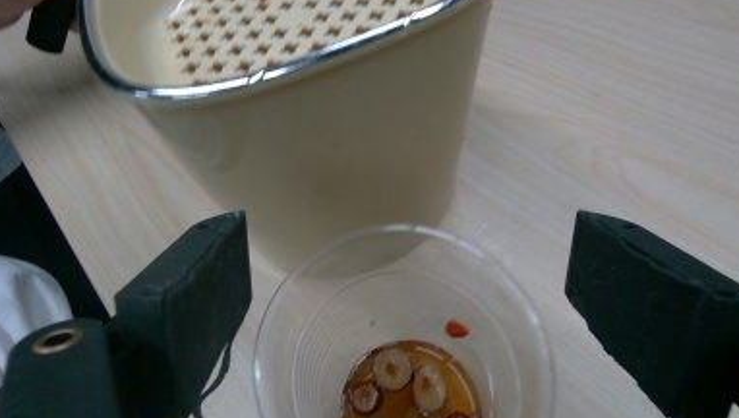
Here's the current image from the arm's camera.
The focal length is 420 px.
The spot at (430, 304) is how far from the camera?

It's roughly 20.3cm from the lens.

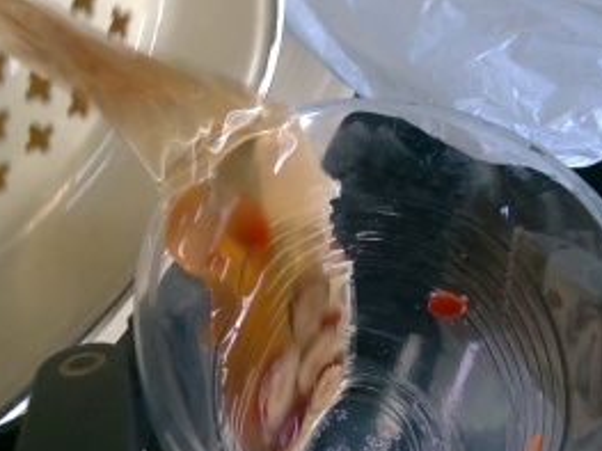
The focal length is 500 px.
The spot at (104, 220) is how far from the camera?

It's roughly 11.9cm from the lens.

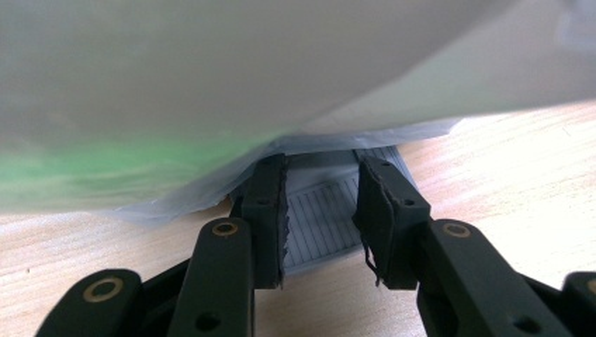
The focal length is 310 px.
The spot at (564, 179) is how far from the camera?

It's roughly 13.6cm from the lens.

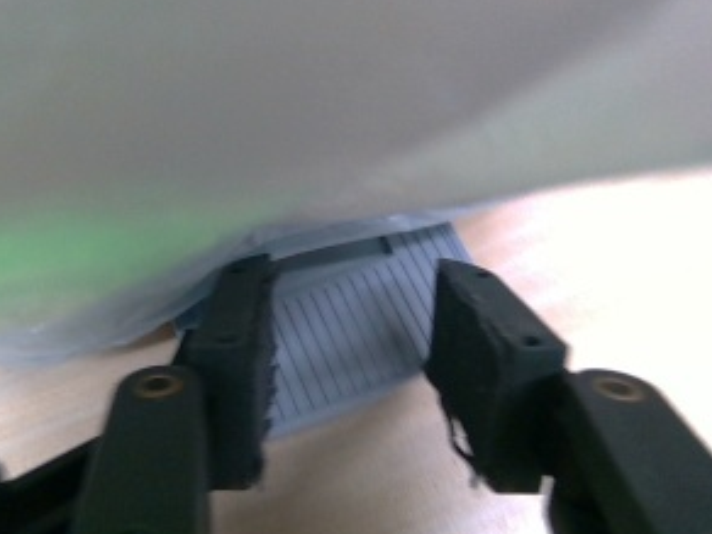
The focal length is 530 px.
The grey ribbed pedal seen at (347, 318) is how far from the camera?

It's roughly 10.7cm from the lens.

